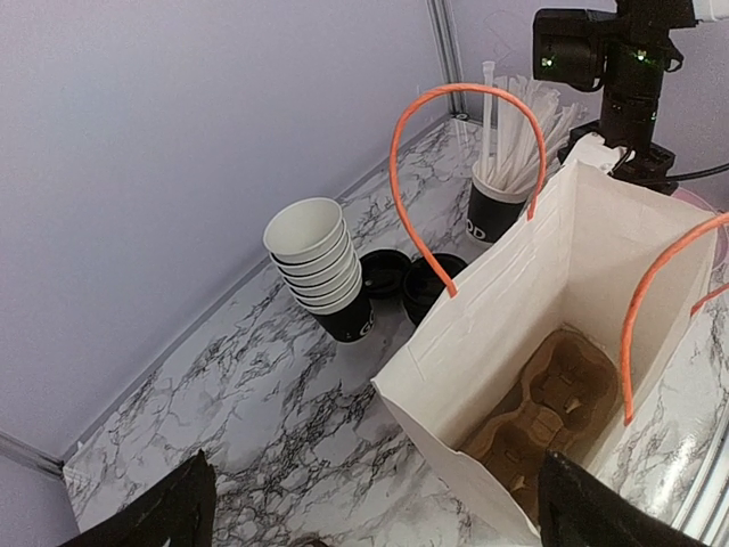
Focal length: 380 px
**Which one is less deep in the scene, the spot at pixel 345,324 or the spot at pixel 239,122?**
spot at pixel 345,324

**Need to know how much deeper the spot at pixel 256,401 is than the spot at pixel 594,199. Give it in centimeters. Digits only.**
25.3

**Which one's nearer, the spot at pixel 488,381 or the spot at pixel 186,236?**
spot at pixel 488,381

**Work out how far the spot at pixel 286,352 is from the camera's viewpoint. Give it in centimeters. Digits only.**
53.8

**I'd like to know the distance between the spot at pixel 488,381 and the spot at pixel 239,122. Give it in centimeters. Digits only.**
51.3

